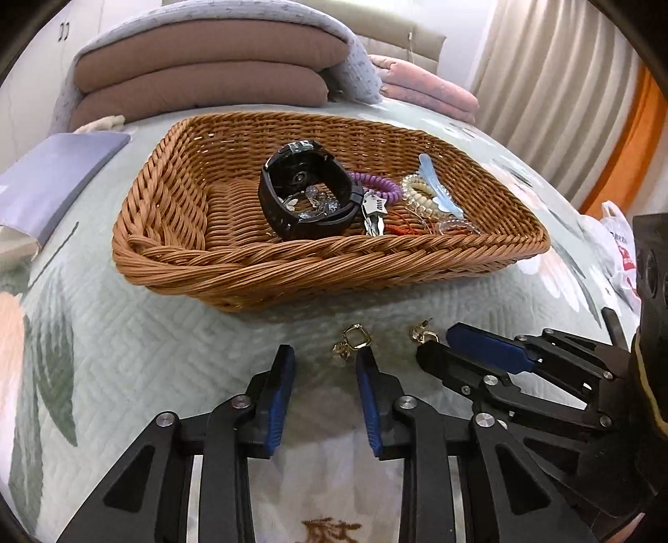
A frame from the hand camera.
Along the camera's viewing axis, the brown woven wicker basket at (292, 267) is 8 centimetres out.
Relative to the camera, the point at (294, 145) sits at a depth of 14 centimetres.
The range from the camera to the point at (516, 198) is 18 centimetres.
